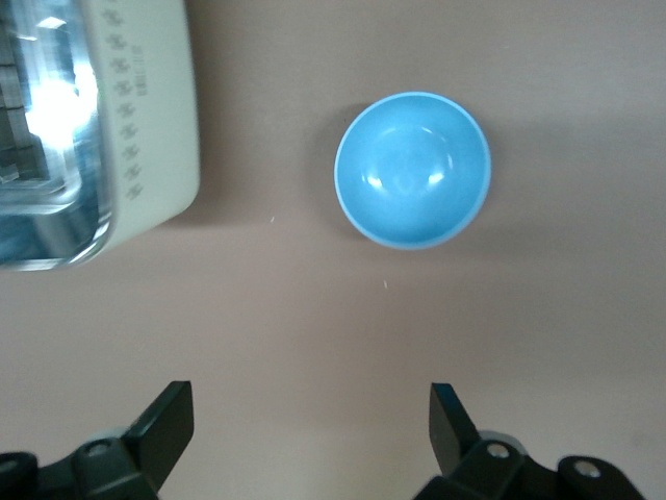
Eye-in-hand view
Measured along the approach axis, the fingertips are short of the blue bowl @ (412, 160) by 23 cm.
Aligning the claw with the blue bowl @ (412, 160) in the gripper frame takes 8 cm to the right and 13 cm up.
